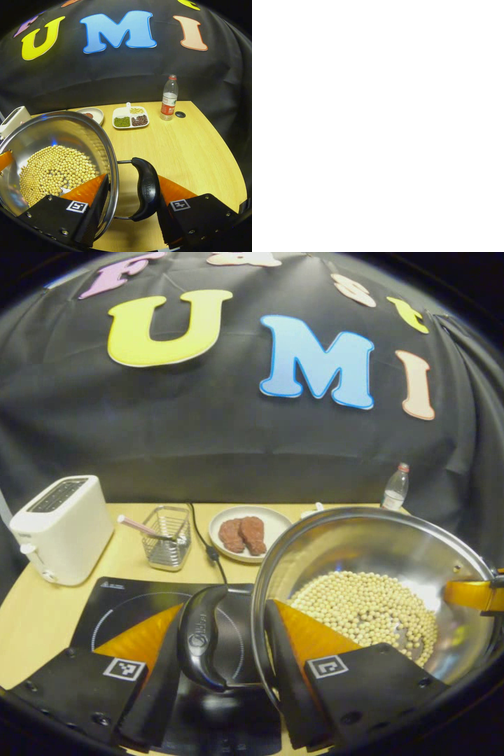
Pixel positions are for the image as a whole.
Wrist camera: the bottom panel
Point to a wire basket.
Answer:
(166, 535)

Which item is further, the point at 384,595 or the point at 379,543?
the point at 379,543

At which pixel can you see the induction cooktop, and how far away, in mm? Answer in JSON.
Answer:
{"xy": [124, 602], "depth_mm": 282}

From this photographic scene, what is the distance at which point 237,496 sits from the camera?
69.9 cm

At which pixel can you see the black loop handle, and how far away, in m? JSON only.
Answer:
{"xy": [201, 637], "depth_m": 0.090}

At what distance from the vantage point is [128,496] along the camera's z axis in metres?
0.641

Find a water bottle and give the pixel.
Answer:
[394,489]

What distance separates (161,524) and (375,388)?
2.550 ft

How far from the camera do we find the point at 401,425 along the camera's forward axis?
621mm

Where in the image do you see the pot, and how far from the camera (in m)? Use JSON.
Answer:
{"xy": [370, 546], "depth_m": 0.230}

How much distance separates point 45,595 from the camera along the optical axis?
0.279 metres

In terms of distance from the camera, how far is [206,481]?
2.150 feet

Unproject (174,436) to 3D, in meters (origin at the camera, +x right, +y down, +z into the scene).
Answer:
(-0.208, -0.214, 0.564)

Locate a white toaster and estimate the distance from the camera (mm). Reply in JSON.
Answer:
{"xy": [62, 528], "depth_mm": 290}

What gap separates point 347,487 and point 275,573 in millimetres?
664

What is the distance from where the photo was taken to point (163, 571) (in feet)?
1.405

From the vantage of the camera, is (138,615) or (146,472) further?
(146,472)

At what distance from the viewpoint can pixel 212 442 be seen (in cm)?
59.3

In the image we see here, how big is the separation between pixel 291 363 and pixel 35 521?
28.73 inches

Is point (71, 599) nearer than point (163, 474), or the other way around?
point (71, 599)

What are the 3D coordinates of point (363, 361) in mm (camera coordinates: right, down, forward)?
(369, -502, 493)

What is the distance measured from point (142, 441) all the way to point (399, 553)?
64.3 centimetres

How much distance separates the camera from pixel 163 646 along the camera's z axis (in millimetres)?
78
